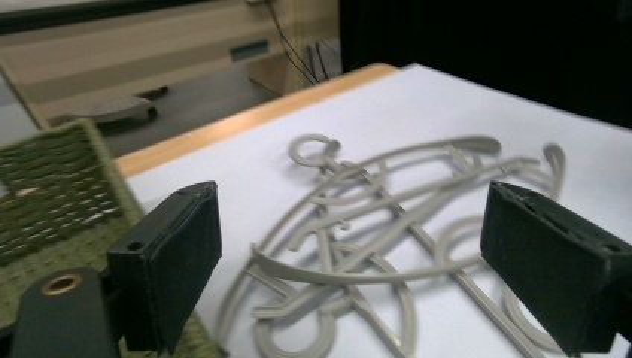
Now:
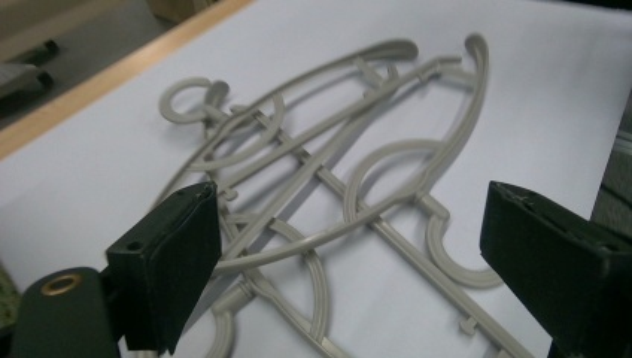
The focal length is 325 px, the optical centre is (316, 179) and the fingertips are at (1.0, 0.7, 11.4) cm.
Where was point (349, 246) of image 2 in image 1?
[434, 289]
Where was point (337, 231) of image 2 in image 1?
[424, 273]
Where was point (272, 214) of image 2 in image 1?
[372, 249]
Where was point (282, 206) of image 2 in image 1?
[380, 245]
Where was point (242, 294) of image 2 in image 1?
[345, 304]
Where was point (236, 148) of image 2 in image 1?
[341, 193]
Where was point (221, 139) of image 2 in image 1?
[335, 184]
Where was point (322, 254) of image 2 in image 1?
[412, 289]
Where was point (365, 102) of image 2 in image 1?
[454, 179]
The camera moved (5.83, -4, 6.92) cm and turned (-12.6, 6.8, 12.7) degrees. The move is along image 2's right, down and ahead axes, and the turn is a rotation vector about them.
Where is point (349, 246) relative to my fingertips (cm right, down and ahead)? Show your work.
Match in image 1: (434, 289)
Lens distortion: small
Corrected for the turn = (434, 289) rotated by (12.6, -6.8, -12.7) degrees = (400, 190)
Disparity in y = 190 - 246 = -56 px
Pixels from centre = 190 - 179 = 11 px
Depth = (focal length × move down - pixels from centre × move ahead) / disparity = (325 × (-4) - 11 × 6.92) / (-56) = (-1300 - 76.12) / (-56) = -1376.12 / (-56) = 24.6 cm
Right of the camera = (x - centre x) × depth / focal length = (349 - 316) × 24.6 / 325 = 2.5 cm
Down from the camera = (y - centre y) × depth / focal length = (246 - 179) × 24.6 / 325 = 5.1 cm
From the fingertips = (right, down, depth) - fingertips = (2.5, 5.1, 24.6) - (1.0, 0.7, 11.4) = (1.5, 4.4, 13.2) cm
Between the fingers? no
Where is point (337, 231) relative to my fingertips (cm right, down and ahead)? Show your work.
Match in image 1: (424, 273)
Lens distortion: small
Corrected for the turn = (424, 273) rotated by (12.6, -6.8, -12.7) degrees = (389, 178)
Disparity in y = 178 - 231 = -53 px
Pixels from centre = 178 - 179 = -1 px
Depth = (focal length × move down - pixels from centre × move ahead) / disparity = (325 × (-4) - (-1) × 6.92) / (-53) = (-1300 - (-6.92)) / (-53) = -1293.08 / (-53) = 24.4 cm
Right of the camera = (x - centre x) × depth / focal length = (337 - 316) × 24.4 / 325 = 1.6 cm
Down from the camera = (y - centre y) × depth / focal length = (231 - 179) × 24.4 / 325 = 3.9 cm
From the fingertips = (right, down, depth) - fingertips = (1.6, 3.9, 24.4) - (1.0, 0.7, 11.4) = (0.6, 3.2, 13.0) cm
Between the fingers? no
